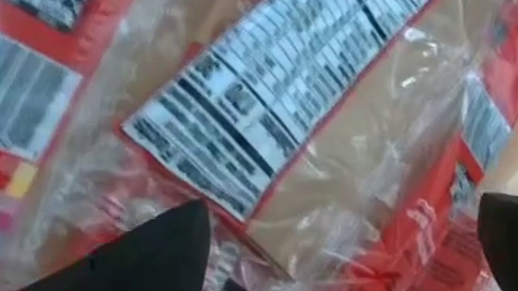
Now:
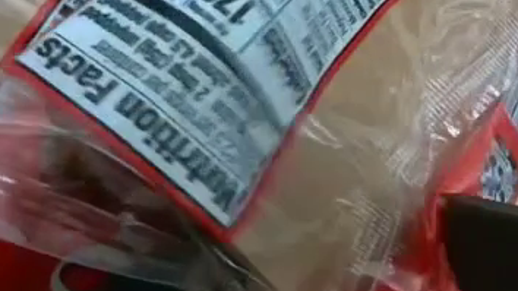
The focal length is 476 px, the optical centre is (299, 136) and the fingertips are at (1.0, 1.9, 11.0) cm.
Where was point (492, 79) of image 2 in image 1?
[447, 118]
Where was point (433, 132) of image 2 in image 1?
[399, 162]
